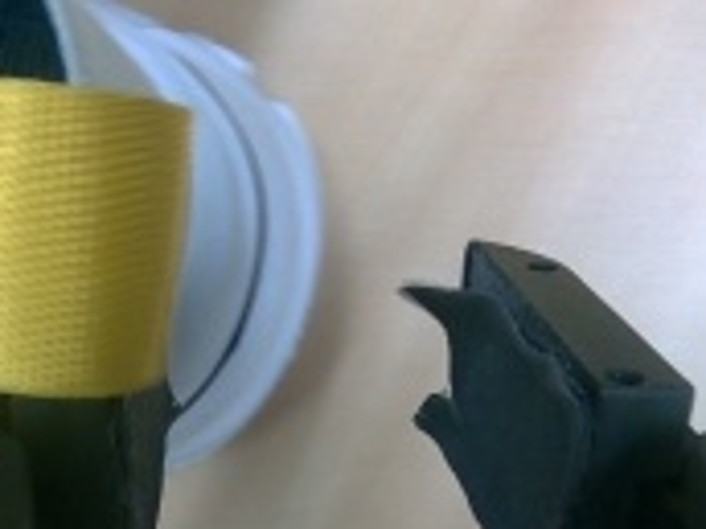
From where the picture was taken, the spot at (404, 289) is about 16 cm away.
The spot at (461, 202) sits 16 cm from the camera.
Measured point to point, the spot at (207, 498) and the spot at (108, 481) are 9 cm apart.
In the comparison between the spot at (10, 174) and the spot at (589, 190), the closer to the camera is the spot at (10, 174).
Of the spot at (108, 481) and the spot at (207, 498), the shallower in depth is the spot at (108, 481).
